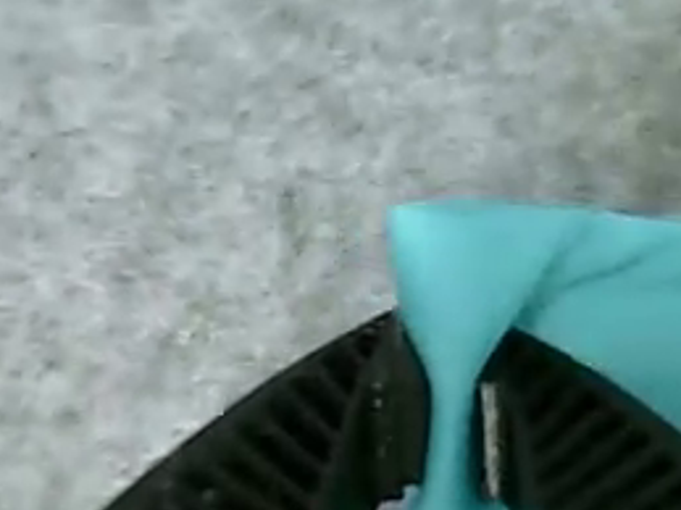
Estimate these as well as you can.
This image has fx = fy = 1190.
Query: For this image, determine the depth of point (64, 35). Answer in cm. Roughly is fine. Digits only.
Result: 15
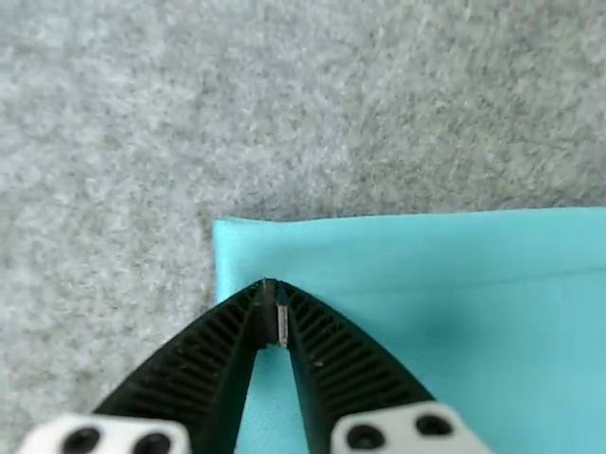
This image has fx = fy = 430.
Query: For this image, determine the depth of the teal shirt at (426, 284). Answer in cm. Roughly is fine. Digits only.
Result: 12
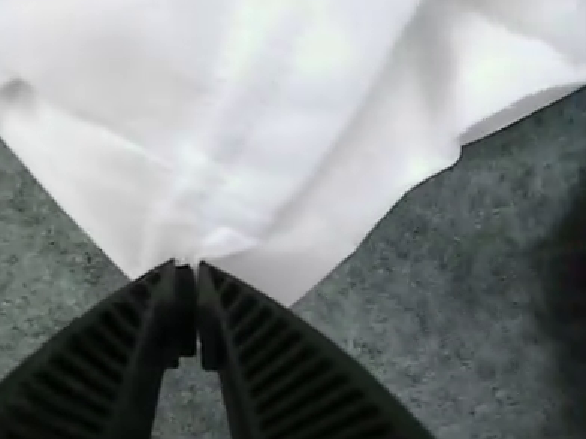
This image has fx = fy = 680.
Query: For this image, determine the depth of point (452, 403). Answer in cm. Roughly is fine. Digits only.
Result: 22
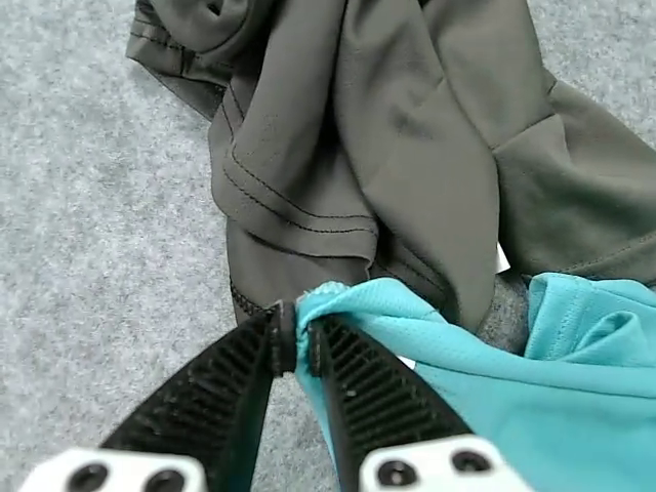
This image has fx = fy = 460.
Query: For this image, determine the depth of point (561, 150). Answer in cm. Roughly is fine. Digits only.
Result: 17
